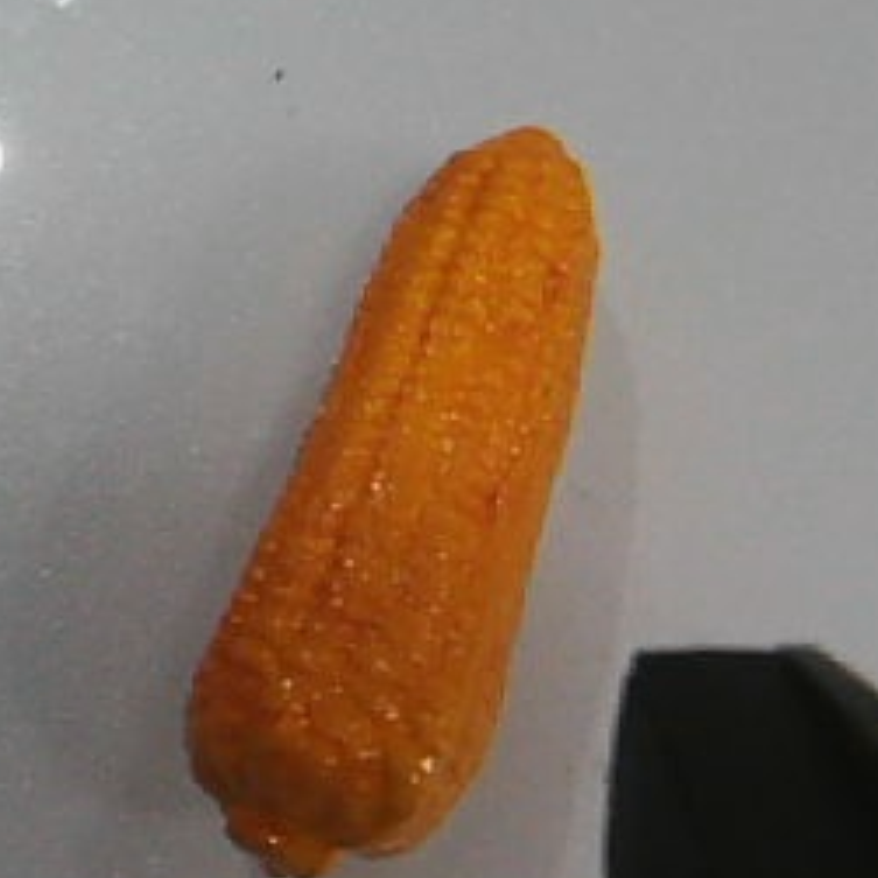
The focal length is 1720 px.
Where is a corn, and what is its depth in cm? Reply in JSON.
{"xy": [348, 694], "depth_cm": 25.6}
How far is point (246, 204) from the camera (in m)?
0.343
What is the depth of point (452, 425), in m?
0.277
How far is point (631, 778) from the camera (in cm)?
10.8
